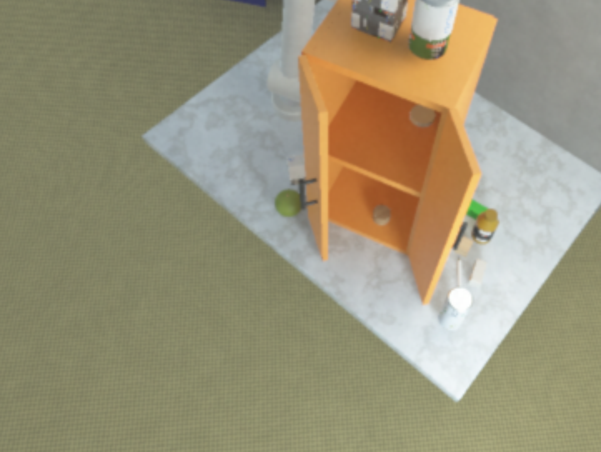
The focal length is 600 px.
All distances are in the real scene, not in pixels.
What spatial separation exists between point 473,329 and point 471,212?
0.941 feet

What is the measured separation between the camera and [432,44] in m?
0.923

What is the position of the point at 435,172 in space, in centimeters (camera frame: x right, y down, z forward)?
(24.3, -9.6, 105.4)

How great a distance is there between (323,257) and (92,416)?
41.66 inches

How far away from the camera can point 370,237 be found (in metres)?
1.432

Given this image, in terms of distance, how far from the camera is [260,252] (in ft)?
7.328

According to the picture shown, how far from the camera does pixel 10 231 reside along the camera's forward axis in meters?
2.321

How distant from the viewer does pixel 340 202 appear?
4.827ft

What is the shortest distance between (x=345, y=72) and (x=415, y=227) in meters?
0.444

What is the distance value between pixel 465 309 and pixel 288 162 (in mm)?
583

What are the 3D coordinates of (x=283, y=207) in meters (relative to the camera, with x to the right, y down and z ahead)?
(-0.037, -0.044, 1.430)

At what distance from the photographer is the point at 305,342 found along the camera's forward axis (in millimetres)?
2072

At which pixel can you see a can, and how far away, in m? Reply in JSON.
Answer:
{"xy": [433, 17], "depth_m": 0.874}

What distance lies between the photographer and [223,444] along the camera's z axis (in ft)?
6.373

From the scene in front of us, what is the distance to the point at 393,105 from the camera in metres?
1.261
